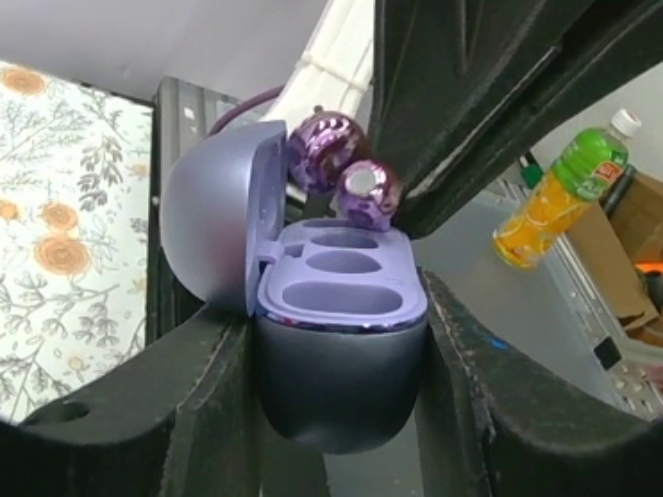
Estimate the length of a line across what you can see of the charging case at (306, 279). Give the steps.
Physical size ~ 5.3 cm
Endpoints: (215, 137), (401, 428)
Size in pixels = sqrt((401 - 215)**2 + (428 - 137)**2) = 345 px
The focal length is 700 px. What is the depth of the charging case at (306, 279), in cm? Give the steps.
Distance = focal length * physical size / size in pixels = 700 * 5.3 / 345 = 10.8 cm
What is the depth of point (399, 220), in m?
0.158
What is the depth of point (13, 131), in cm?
58.9
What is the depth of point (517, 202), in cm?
95.9
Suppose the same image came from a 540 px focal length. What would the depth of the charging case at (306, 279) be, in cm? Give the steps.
Distance = focal length * physical size / size in pixels = 540 * 5.3 / 345 = 8.3 cm
